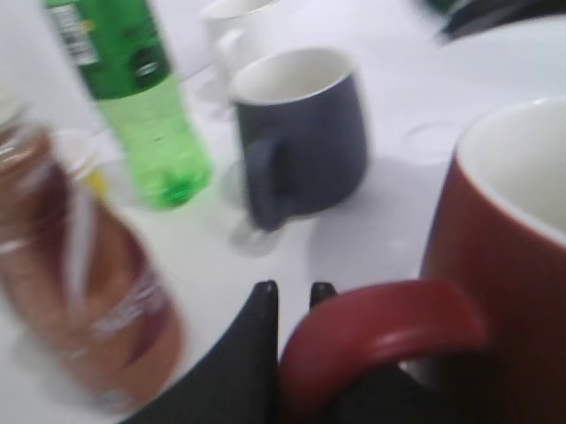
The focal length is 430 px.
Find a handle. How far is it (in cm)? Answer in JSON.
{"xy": [270, 208], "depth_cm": 24.2}
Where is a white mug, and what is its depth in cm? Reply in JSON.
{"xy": [240, 26], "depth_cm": 39.4}
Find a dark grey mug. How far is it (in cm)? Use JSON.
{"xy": [303, 134], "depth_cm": 25.1}
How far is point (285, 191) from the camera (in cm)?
26.4
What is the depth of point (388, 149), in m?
0.33
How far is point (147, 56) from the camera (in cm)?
27.0
